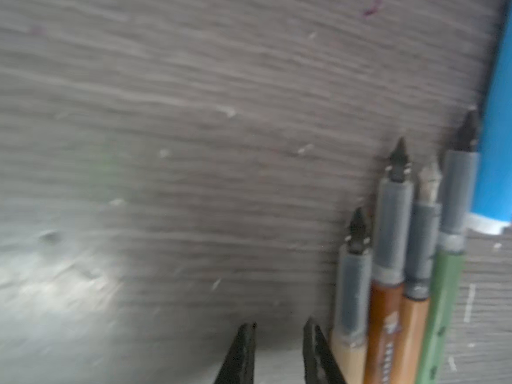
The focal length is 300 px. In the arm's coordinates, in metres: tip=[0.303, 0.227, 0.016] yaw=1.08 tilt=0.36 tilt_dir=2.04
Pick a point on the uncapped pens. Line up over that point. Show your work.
Uncapped pens: at (394, 290)
Going straight down, the gripper lands at: (275, 325)
Gap right in the image ≈ 0.039 m
Gap up in the image ≈ 0.012 m
Image right, in the arm's axes = (cos(yaw), sin(yaw)) = (cos(1.08), sin(1.08)) = (0.471, 0.882)
Image up, in the arm's axes = (-sin(yaw), cos(yaw)) = (-0.882, 0.471)
Move = gap right * image right + gap up * image up = 0.039 * (0.471, 0.882) + 0.012 * (-0.882, 0.471) = (0.008, 0.040) m
Target = tip + move = (0.303, 0.227) + (0.008, 0.040) = (0.311, 0.267) m
Length of the move = sqrt(0.008^2 + 0.040^2) = 0.041 m
Lined up before the move (within 0.02 m)? 0.041 >= 0.02, so no
